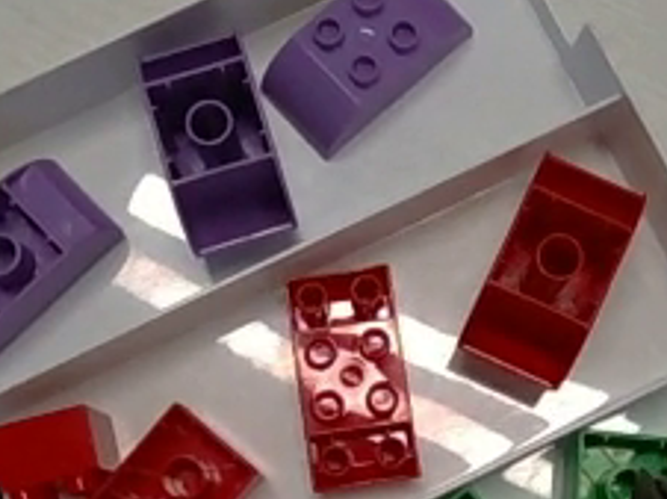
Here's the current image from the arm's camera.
Prompt: If the fingers spread to 1.3 centimeters, is the red lego at [562, 252] too wide for them?
Response: yes

Prompt: At a 2 centimeters opening, is the lilac brick at [208, 119] narrow enough for the gripper fingers?
Response: no

Prompt: Seen from the wrist camera, is moving the purple lego at [30, 237] toward the lilac brick at [208, 119] a move to the right or to the left?
Response: right

Prompt: Where the purple lego at [30, 237] is the reference, is the red lego at [562, 252] right or left of it in the photo?
Response: right

Prompt: Which direction on screen, down or up, brings the lilac brick at [208, 119] to the red lego at [562, 252]?
Response: down

Prompt: Using the lilac brick at [208, 119] as the origin, is the purple lego at [30, 237] up or down along the image's vertical axis?
Response: down

